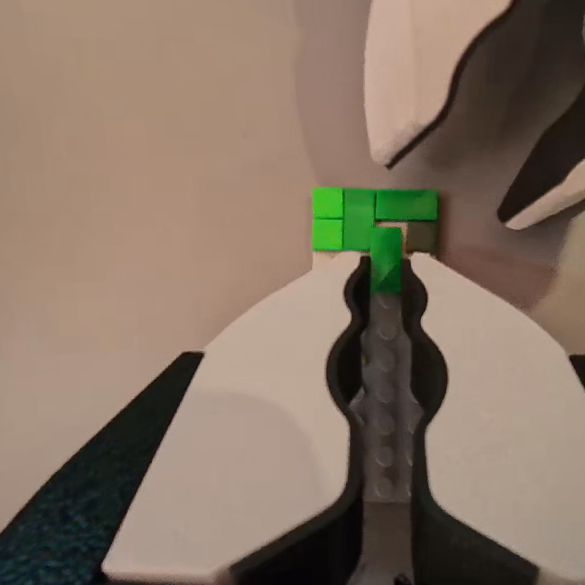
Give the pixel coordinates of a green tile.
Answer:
(384, 262)

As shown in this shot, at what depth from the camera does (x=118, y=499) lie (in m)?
0.08

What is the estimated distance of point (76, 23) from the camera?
0.551ft

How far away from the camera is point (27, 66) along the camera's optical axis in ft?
0.56

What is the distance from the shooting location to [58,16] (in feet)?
0.55

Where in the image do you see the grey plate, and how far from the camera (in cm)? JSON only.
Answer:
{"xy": [387, 394], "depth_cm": 14.6}

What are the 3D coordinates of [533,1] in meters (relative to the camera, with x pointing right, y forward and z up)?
(0.066, 0.147, 0.079)

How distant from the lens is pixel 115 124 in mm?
165

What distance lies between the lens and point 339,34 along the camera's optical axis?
0.16 m

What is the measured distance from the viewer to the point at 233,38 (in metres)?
0.16

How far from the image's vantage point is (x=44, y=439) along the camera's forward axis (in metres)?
0.17
